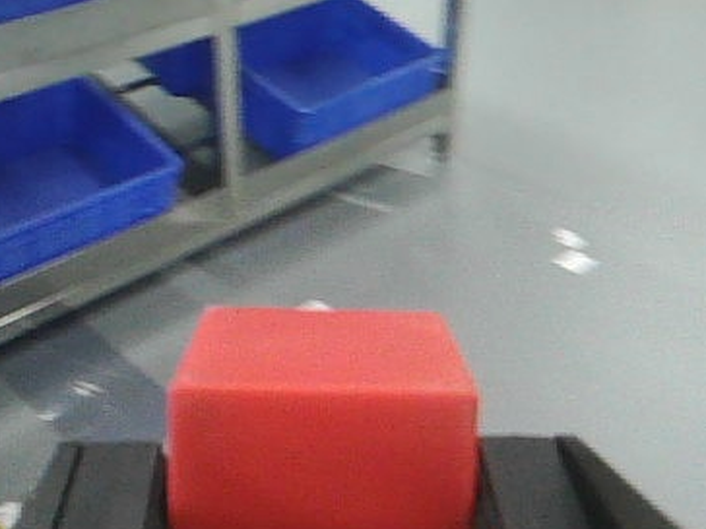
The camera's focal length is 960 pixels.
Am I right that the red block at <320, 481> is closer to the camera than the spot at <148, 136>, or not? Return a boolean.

True

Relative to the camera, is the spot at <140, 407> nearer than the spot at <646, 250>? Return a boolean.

True

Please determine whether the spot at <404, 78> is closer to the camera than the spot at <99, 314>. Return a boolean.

False

